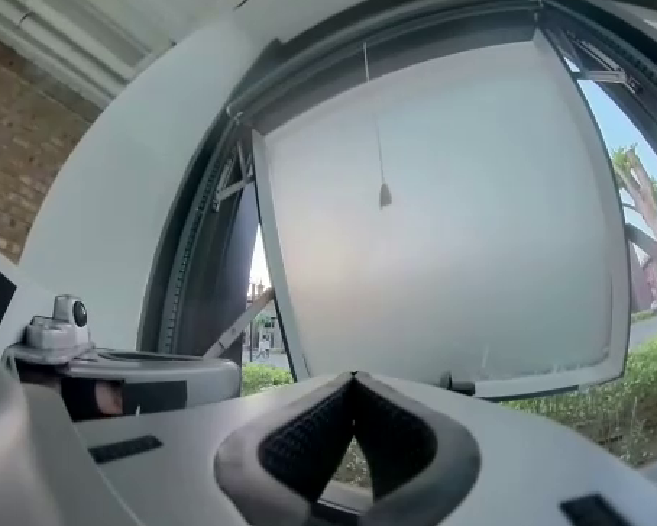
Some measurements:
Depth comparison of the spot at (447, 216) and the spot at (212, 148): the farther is the spot at (212, 148).
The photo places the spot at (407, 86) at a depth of 0.39 m.
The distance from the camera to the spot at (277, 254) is 0.60 m.
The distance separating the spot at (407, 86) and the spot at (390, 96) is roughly 0.05 m.
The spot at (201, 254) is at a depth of 0.43 m.
